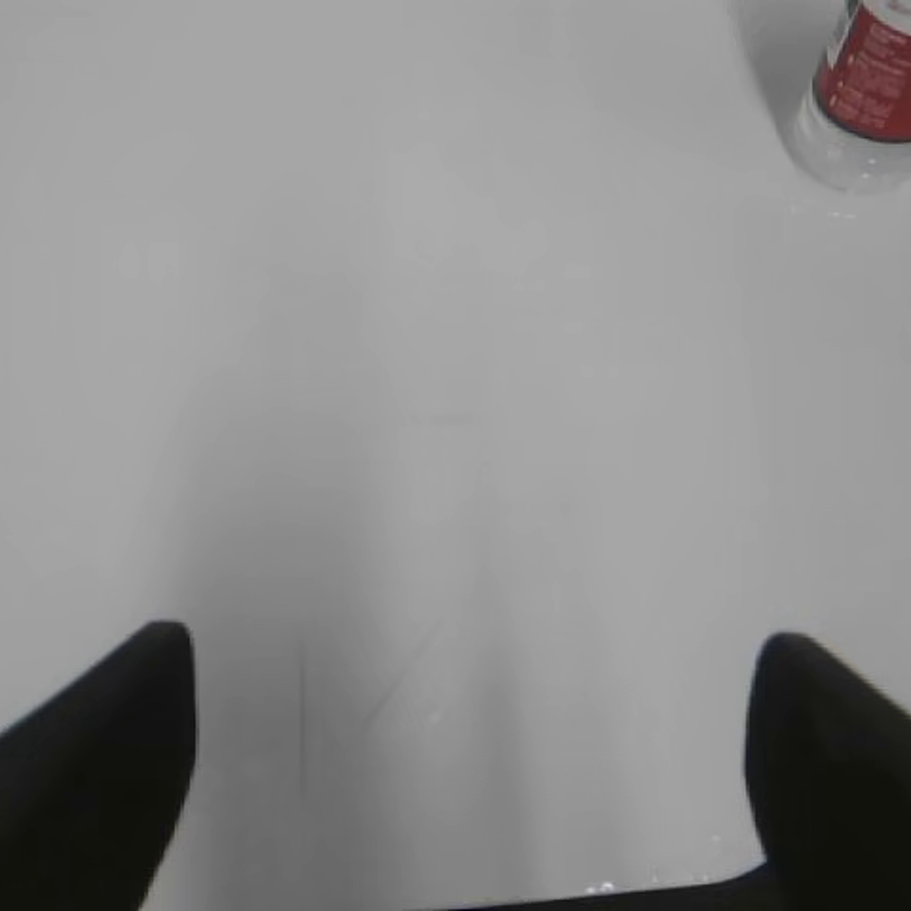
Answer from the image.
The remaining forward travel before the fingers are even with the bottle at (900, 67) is 279 mm.
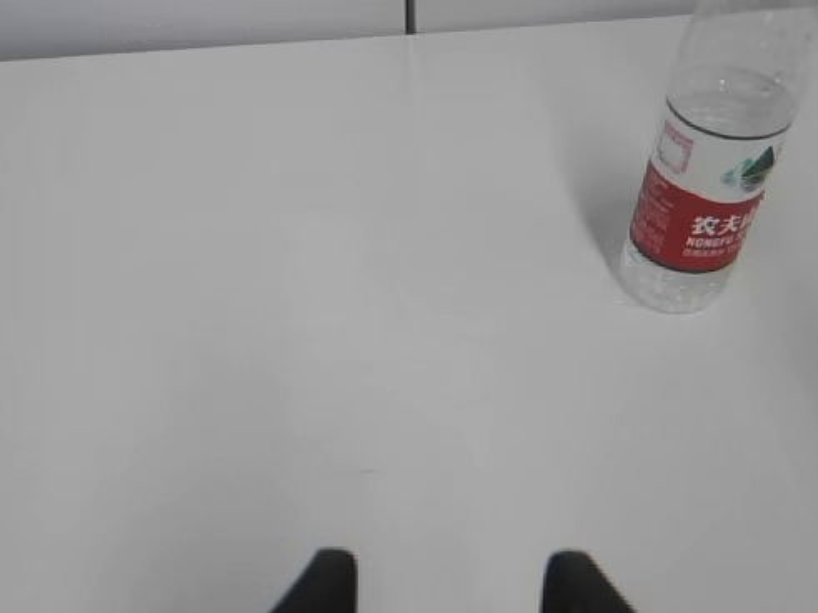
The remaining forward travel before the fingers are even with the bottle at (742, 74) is 295 mm.
